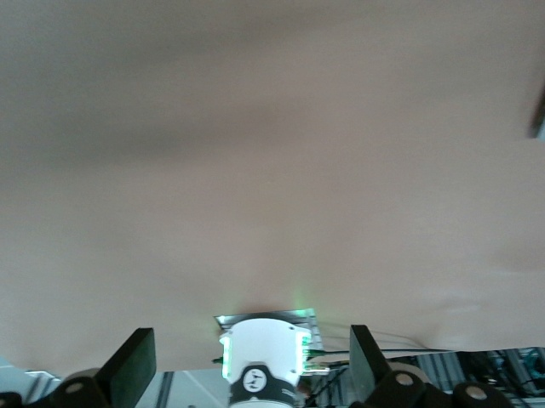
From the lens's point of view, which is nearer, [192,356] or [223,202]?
[223,202]

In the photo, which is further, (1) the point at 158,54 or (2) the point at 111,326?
(2) the point at 111,326

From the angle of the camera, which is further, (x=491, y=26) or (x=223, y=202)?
(x=223, y=202)

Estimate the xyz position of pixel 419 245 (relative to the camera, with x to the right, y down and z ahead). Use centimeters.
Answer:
(21.2, 5.5, 48.4)

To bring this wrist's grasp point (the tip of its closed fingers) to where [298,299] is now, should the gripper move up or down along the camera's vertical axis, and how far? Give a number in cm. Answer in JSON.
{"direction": "down", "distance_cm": 10.3}

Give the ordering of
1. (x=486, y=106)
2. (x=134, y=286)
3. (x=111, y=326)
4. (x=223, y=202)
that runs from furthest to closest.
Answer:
(x=111, y=326), (x=134, y=286), (x=223, y=202), (x=486, y=106)

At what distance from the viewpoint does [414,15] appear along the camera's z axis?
27.6 centimetres

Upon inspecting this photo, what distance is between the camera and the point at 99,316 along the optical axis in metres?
0.645

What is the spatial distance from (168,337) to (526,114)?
718 millimetres

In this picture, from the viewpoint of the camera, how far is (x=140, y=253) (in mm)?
503

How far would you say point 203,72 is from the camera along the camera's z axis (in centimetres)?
31.1

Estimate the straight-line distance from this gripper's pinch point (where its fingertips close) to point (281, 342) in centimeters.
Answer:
49.1

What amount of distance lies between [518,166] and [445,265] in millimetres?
196

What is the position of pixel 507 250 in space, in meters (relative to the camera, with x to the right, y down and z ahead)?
(0.347, 0.064, 0.489)

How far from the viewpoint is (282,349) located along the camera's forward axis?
609 mm

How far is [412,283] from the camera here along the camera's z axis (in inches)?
21.79

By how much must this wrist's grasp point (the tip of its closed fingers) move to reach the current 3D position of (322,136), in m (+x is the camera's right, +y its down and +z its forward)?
(0.061, -0.140, 0.193)

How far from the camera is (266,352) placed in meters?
0.598

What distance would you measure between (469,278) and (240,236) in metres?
0.385

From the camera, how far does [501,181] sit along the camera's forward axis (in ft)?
1.308

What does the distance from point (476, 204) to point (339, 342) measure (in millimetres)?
435

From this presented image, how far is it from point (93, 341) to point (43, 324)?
107 mm

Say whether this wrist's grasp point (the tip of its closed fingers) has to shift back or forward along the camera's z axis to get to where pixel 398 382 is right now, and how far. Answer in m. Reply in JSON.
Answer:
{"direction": "back", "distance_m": 0.063}

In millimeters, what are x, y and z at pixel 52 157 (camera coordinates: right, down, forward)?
(-258, -58, 379)

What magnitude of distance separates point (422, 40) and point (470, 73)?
0.200ft

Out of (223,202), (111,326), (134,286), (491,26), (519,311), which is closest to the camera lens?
(491,26)

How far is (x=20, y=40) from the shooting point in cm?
29.2
